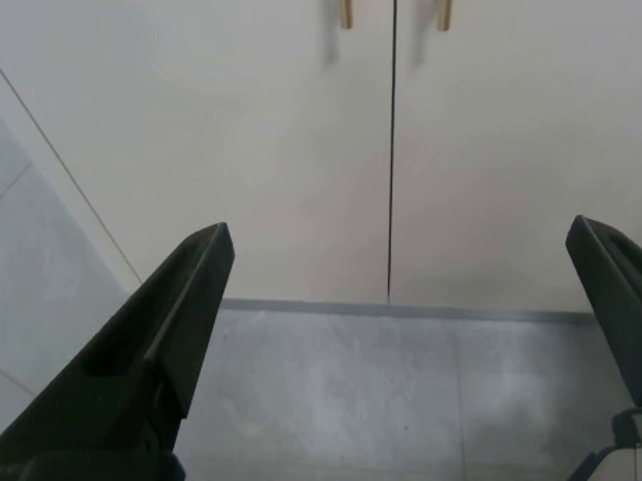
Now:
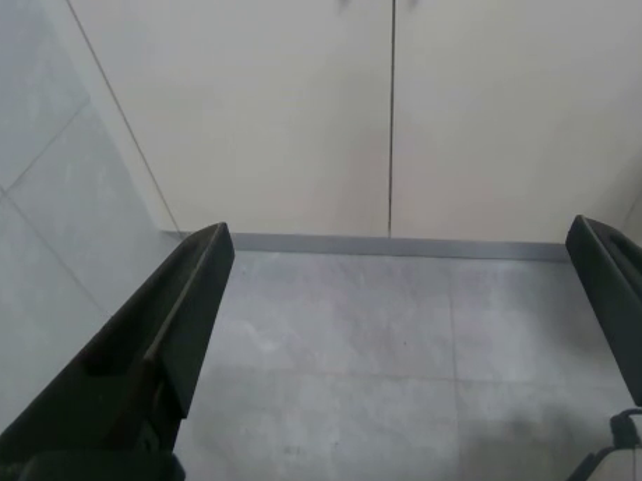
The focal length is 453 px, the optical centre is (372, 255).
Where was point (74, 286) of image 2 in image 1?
[10, 391]
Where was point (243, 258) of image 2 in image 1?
[226, 316]
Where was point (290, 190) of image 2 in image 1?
[273, 258]
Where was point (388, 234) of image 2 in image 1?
[387, 301]
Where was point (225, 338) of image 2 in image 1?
[201, 419]
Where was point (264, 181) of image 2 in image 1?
[242, 249]
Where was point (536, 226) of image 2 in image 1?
[558, 296]
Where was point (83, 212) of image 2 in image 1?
[21, 300]
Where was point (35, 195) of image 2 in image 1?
out of view
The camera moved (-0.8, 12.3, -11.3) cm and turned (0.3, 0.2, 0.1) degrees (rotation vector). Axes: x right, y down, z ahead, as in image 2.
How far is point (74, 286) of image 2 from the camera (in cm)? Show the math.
Match in image 1: (10, 391)
Lens distortion: too large to triangulate
Depth ≈ 64.4 cm
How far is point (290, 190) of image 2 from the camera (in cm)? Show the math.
Match in image 1: (273, 258)
Lens distortion: small
Without the rotation = (273, 258) rotated by (-0.3, -0.2, -0.1) degrees = (271, 261)
Parallax in y = 261 - 190 = 71 px
Pixels from centre = 261 - 255 = 6 px
Depth = (focal length · move down - pixels from centre · move ahead) / parallax = (453 · 12.3 - 6 · (-11.3)) / 71 = (5571.9 - (-67.8)) / 71 = 5639.7 / 71 = 79.4 cm
